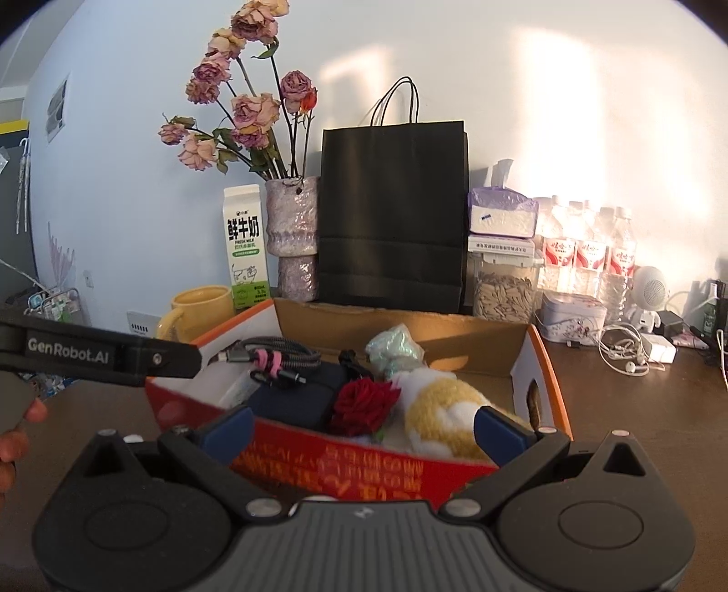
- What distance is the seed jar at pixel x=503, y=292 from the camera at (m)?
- That's 0.493 meters.
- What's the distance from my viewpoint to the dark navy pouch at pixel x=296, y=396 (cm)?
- Roughly 27.1 centimeters from the viewpoint.
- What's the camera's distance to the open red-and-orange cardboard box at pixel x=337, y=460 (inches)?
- It's roughly 7.6 inches from the lens.
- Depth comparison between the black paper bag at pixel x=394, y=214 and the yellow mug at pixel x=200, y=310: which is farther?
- Farther: the black paper bag
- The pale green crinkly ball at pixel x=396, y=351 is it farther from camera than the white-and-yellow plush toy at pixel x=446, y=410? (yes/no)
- yes
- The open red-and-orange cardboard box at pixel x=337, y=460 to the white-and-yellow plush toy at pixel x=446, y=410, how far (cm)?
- Looks like 7.6 centimeters.
